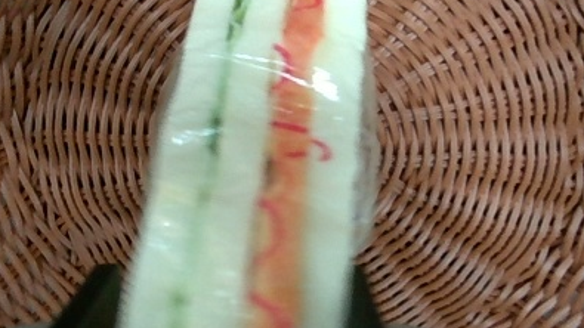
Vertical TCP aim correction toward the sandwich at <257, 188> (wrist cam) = Up.
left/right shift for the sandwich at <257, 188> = 0.8 centimeters right.
